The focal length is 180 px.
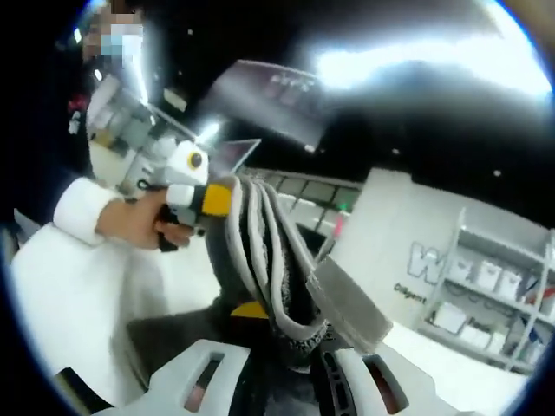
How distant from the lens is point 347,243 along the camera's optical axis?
9.488ft

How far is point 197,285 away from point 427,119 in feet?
8.647

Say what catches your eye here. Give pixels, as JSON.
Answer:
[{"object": "towel", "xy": [269, 260]}]

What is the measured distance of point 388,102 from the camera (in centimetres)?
173.3

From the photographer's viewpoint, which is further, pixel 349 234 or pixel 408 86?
pixel 349 234

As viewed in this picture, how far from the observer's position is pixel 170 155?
0.192 m

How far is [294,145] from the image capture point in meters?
0.587

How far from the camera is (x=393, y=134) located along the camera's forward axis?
216.2cm

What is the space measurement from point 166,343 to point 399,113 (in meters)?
2.683

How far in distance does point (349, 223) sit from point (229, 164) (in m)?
2.712

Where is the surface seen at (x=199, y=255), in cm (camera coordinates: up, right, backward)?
(-9.7, -22.5, -41.2)

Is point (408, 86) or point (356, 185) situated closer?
point (408, 86)

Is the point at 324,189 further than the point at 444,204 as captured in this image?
Yes

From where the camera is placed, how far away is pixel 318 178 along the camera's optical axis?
4.389m

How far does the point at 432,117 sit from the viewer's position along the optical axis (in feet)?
4.903

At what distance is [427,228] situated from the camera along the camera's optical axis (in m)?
2.160

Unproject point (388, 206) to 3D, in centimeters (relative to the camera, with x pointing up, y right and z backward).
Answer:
(15.6, 158.8, -268.1)

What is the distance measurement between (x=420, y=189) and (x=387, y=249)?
113.6cm
